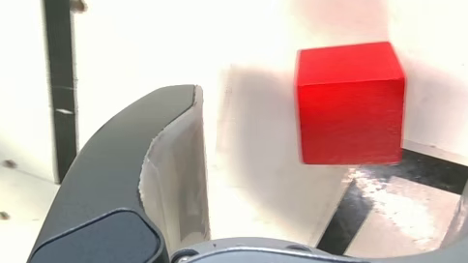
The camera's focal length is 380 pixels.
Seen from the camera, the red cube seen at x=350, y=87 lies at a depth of 146 mm.
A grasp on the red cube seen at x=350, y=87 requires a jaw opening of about 40 mm.
